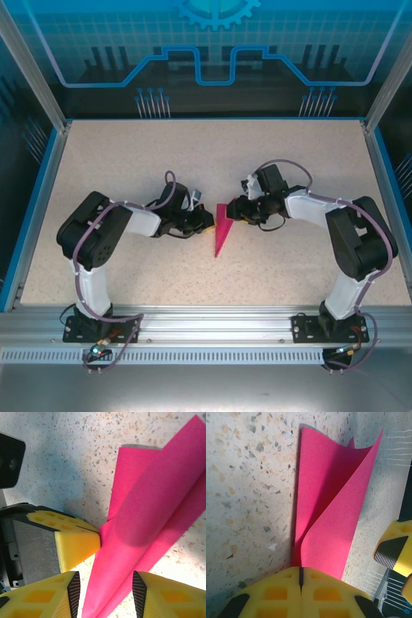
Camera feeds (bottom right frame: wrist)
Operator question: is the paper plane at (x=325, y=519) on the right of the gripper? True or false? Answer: True
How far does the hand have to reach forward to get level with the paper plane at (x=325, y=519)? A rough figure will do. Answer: Approx. 3 centimeters
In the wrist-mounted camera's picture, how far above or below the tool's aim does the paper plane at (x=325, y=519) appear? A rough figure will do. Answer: Up by 2 centimeters
